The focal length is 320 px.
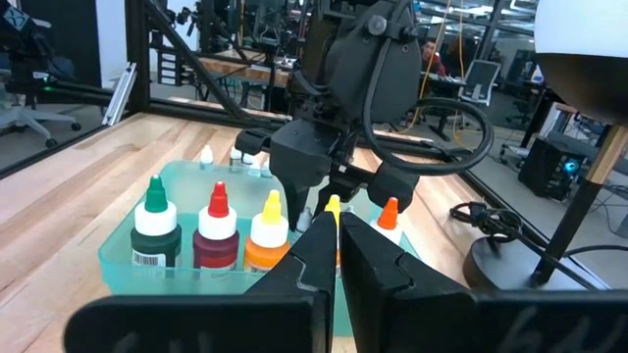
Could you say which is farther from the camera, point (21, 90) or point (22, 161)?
point (21, 90)

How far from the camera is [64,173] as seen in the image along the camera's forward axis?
1.452 feet

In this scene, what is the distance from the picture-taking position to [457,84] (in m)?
4.245

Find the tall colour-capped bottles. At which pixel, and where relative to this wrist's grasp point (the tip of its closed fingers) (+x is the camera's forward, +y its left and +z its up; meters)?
[217, 232], offset (0.120, 0.079, -0.022)

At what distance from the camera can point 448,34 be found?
4.057m

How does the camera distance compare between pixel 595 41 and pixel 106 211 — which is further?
pixel 106 211

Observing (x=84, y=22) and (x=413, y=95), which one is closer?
(x=413, y=95)

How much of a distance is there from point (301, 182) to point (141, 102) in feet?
2.090

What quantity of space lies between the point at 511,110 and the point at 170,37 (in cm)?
490.2

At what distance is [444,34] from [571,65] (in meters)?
4.416

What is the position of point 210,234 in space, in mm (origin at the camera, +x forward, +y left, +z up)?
(229, 73, -42)

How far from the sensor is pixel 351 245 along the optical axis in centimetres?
8.6

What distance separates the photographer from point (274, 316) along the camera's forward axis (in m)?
0.034

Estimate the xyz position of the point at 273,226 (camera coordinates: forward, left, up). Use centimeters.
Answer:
(23.0, 2.8, -3.7)

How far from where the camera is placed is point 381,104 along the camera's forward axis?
0.723ft

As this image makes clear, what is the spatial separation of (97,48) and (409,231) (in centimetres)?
377.4

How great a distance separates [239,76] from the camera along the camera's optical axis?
5.892ft

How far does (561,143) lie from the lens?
10.113 ft
